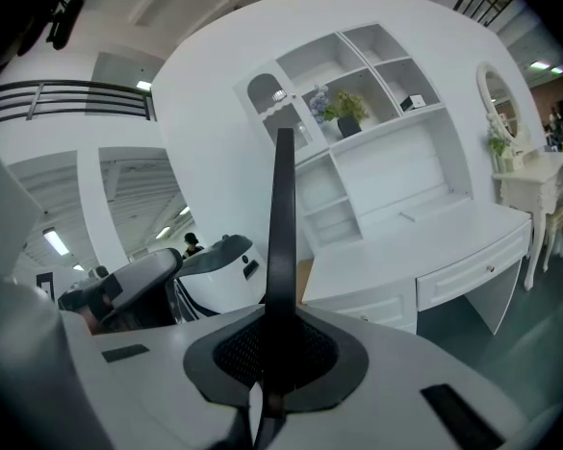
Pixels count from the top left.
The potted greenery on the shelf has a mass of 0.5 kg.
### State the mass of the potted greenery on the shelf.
The potted greenery on the shelf has a mass of 0.5 kg.

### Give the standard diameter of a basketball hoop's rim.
A standard basketball rim is 18 inches, or about 46 cm, in diameter.

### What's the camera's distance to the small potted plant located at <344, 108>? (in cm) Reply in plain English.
Seen from the camera, the small potted plant located at <344, 108> lies at a depth of 62.9 cm.

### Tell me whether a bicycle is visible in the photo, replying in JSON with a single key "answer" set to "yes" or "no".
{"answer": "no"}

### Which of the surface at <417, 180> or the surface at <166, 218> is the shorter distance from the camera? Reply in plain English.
Looking at the surface at <417, 180> and the surface at <166, 218>, what sits nearer the lens is the surface at <417, 180>.

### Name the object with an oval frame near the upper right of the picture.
It is a mirror with a pale frame.

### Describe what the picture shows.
A fisheye view from a robot shows a white desk with built-in shelves holding plants, a dressing table to the right, and other machines to the left in a bright indoor space.

